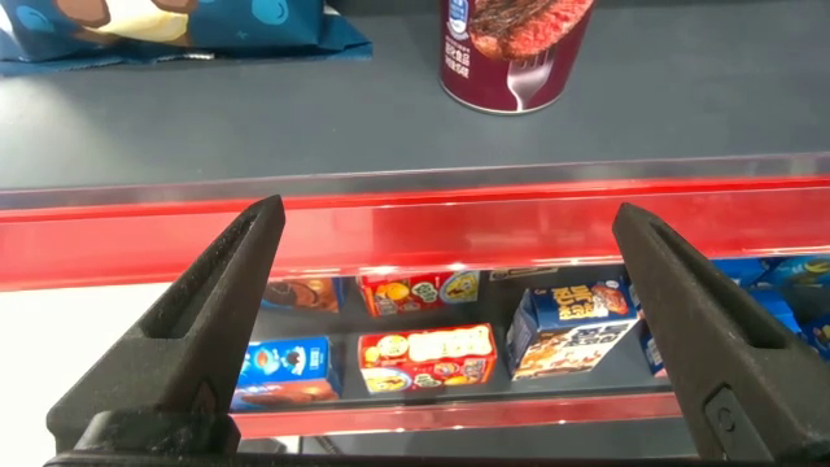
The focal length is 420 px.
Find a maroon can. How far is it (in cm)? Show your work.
Position in the image: (511, 40)
Edges: (442, 57), (575, 57)
Apparent span = 575 − 442 = 133 px
True span ≈ 6.1 cm
Depth = focal length × true span / apparent span = 420 × 6.1 / 133 = 19.3 cm
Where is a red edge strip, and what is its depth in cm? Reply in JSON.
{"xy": [560, 410], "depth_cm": 50.2}
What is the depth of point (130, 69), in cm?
23.6
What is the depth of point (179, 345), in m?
0.075
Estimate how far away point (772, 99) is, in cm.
21.7
